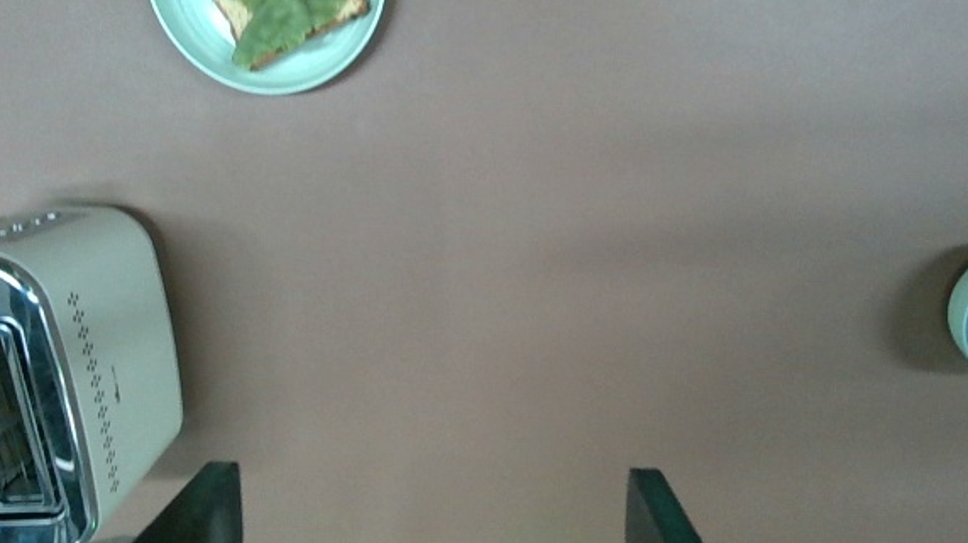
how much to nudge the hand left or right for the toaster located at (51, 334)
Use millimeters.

286 millimeters to the left.

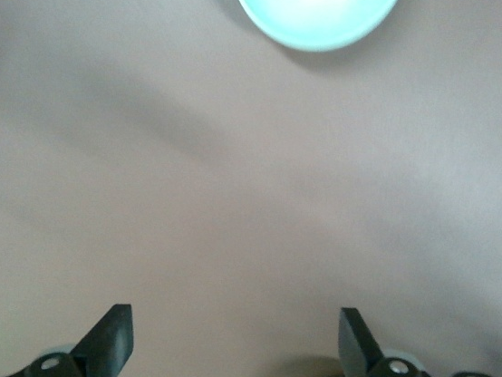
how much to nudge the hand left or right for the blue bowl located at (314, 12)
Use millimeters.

59 millimeters to the right.

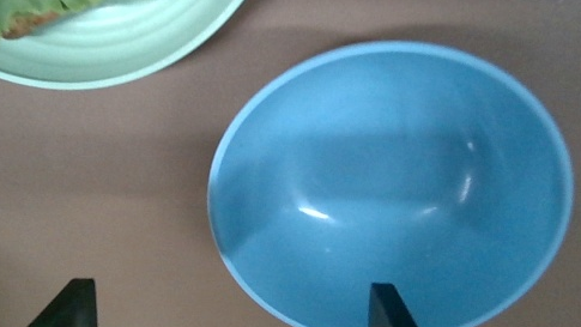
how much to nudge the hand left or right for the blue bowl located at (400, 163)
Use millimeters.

76 millimeters to the right.

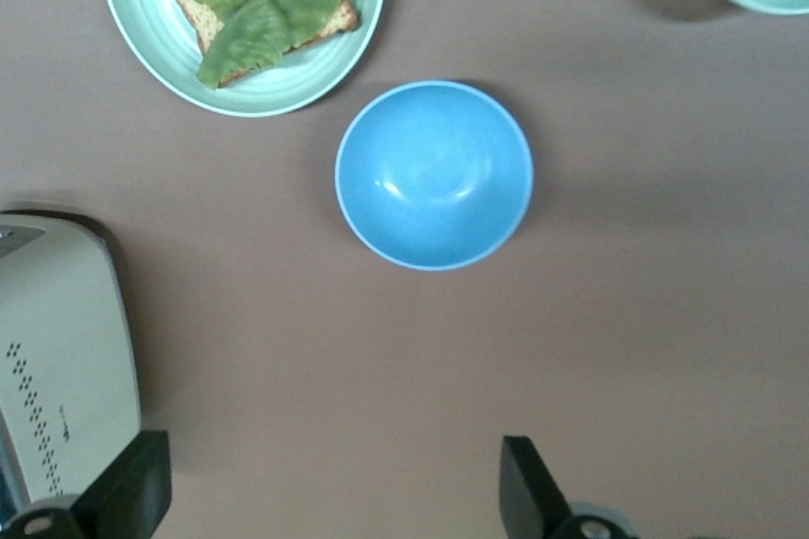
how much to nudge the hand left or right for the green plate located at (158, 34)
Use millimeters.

147 millimeters to the left.

